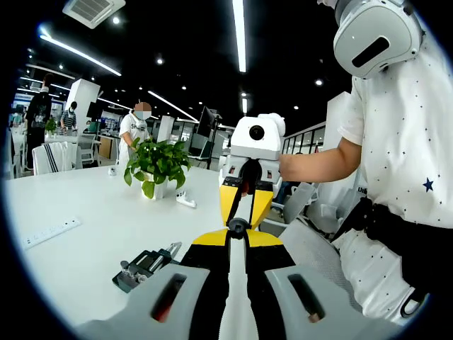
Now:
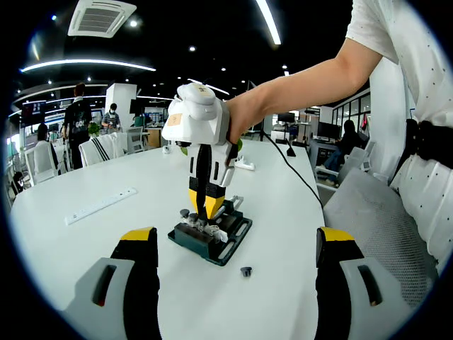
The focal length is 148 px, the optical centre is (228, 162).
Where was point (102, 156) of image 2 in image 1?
[52, 166]
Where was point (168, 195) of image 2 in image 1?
[110, 232]
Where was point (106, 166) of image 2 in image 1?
[55, 180]
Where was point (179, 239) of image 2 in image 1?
[123, 286]
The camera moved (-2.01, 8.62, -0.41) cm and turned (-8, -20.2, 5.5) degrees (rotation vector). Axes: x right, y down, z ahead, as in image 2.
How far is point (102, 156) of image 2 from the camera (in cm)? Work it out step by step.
Same point in image 1: (52, 166)
Lens distortion: too large to triangulate
Depth by eye ~ 74.8 cm
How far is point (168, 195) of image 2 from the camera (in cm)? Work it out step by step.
Same point in image 1: (110, 232)
Lens distortion: too large to triangulate
Depth by eye ~ 45.3 cm
